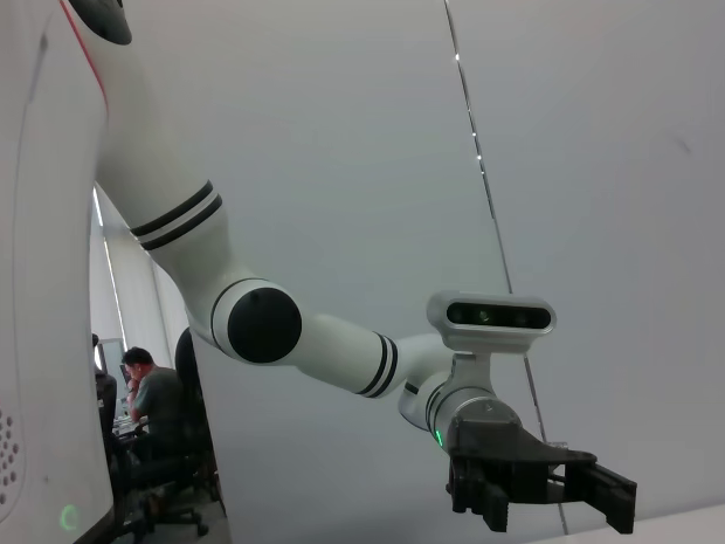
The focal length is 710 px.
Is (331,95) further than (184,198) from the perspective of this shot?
Yes

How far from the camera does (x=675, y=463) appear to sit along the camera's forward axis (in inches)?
32.98

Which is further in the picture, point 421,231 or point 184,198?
point 421,231

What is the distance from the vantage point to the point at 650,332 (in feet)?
2.78

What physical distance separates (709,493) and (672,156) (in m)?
0.40

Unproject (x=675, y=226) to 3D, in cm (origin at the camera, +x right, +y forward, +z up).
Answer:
(37.5, 84.9, 5.5)

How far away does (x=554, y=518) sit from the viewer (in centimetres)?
84.8

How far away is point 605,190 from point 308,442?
47.2 centimetres

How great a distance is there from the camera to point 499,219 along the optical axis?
2.830ft

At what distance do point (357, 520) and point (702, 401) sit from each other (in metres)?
0.43

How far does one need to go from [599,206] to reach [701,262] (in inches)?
5.35

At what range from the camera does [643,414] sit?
33.17 inches

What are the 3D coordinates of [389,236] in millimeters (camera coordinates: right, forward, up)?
(34, 863, 43)

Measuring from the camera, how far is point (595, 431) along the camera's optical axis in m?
0.85

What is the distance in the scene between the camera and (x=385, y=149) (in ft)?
2.85

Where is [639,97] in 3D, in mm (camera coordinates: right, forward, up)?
(334, 858, 211)

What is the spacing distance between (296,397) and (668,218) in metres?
0.50

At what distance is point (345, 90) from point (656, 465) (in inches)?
22.97

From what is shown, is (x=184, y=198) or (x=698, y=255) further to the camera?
(x=698, y=255)

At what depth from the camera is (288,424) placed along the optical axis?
863 mm

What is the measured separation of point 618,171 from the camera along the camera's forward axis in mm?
857
